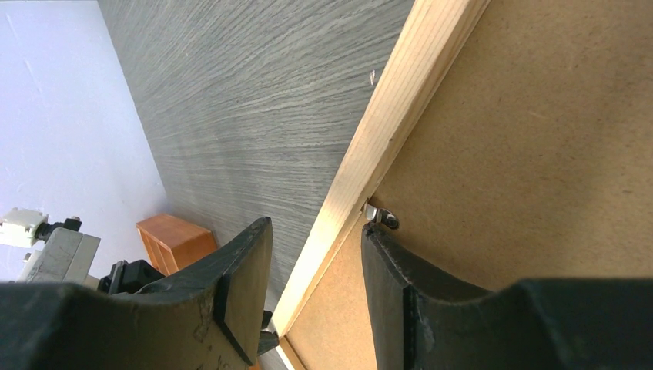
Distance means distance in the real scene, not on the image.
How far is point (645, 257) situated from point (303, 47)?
5.74 inches

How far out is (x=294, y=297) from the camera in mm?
223

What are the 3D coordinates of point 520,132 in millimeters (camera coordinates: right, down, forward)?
(54, -16, 91)

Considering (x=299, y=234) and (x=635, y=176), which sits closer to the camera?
(x=635, y=176)

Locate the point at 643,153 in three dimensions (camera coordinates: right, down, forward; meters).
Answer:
(0.071, -0.008, 0.073)

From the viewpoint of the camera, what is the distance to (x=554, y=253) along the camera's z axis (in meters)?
0.10

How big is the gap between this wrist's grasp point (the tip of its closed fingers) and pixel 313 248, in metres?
0.03

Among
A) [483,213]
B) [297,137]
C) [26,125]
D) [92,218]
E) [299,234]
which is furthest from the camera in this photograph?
[92,218]

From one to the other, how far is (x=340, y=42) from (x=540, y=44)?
8.0 cm

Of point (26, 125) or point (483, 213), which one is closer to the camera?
point (483, 213)

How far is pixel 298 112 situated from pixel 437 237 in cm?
9.9

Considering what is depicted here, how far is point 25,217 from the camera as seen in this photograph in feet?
0.63

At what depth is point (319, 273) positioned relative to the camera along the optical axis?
195 millimetres

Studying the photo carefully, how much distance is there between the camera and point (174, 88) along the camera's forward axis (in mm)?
326

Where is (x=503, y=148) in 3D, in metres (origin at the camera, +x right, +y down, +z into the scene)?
(0.052, -0.012, 0.096)

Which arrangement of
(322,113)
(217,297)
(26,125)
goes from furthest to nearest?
1. (26,125)
2. (322,113)
3. (217,297)

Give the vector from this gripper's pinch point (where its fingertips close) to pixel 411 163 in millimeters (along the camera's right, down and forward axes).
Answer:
(36, -27, -26)

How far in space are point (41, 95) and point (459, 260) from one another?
0.61 meters

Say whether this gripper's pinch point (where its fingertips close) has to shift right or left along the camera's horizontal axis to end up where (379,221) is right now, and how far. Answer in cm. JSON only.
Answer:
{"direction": "right", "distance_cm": 2.8}

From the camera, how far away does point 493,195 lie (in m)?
0.10

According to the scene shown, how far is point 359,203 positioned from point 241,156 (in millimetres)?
141

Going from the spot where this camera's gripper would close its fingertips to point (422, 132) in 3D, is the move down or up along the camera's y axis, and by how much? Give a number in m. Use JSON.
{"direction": "up", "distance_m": 0.037}

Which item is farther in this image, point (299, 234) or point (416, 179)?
point (299, 234)

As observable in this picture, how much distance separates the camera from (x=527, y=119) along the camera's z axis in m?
0.09

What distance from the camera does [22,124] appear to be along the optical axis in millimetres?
477

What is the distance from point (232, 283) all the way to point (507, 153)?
0.276ft

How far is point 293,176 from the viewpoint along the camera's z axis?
20.7 centimetres
